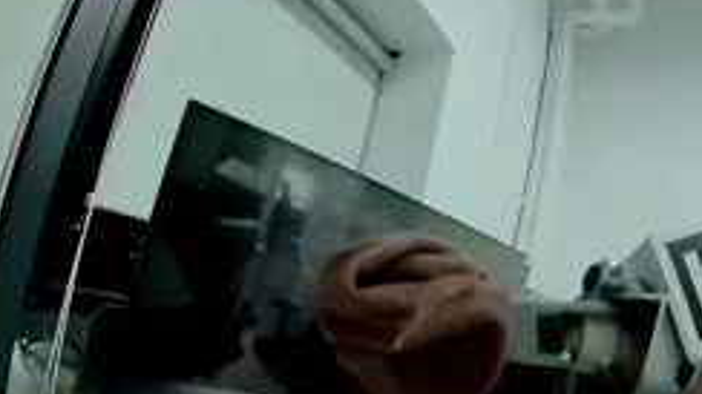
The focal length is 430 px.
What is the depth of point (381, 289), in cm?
22.1
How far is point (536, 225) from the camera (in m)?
1.893
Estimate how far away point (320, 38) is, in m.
1.023
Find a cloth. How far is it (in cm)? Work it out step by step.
Location: (415, 323)
Endpoints: (344, 365), (505, 295)
Size in the image = √((505 - 344)² + (365 - 295)²) = 176 px
Real size ≈ 9.3 cm
Distance from the camera = focal length · real size / size in the image = 430 · 9.3 / 176 = 22.7 cm
